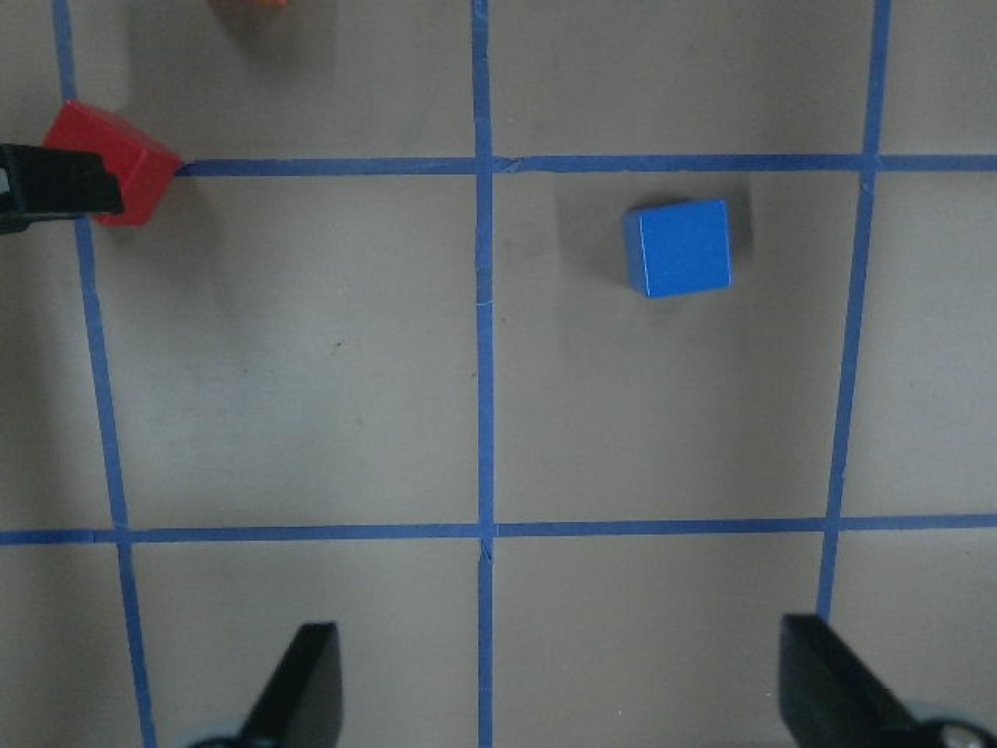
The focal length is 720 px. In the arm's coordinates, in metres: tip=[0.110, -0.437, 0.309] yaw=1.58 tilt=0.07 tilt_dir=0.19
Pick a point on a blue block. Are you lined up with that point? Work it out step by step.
Blue block: pixel (676, 242)
Going straight down, the gripper lands at: (515, 386)
Error right in the picture ≈ 0.091 m
Error up in the picture ≈ 0.091 m
Picture right, in the arm's axes = (cos(yaw), sin(yaw)) = (cos(1.58), sin(1.58)) = (-0.009, 1.000)
Picture up, in the arm's axes = (-sin(yaw), cos(yaw)) = (-1.000, -0.009)
Move = error right · picture right + error up · picture up = 0.091 · (-0.009, 1.000) + 0.091 · (-1.000, -0.009) = (-0.092, 0.090) m
Target = tip + move = (0.110, -0.437) + (-0.092, 0.090) = (0.018, -0.347) m
Distance to move = √((-0.092)² + 0.090²) = 0.129 m
Lined up (within 0.02 m)? 0.129 ≥ 0.02, so no
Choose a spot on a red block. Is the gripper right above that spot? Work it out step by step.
Red block: pixel (144, 164)
Going straight down, the gripper lands at: (515, 386)
Error right in the picture ≈ -0.204 m
Error up in the picture ≈ 0.138 m
Picture right, in the arm's axes = (cos(yaw), sin(yaw)) = (cos(1.58), sin(1.58)) = (-0.009, 1.000)
Picture up, in the arm's axes = (-sin(yaw), cos(yaw)) = (-1.000, -0.009)
Move = error right · picture right + error up · picture up = -0.204 · (-0.009, 1.000) + 0.138 · (-1.000, -0.009) = (-0.136, -0.205) m
Target = tip + move = (0.110, -0.437) + (-0.136, -0.205) = (-0.026, -0.642) m
Distance to move = √((-0.136)² + (-0.205)²) = 0.246 m
Lined up (within 0.02 m)? 0.246 ≥ 0.02, so no
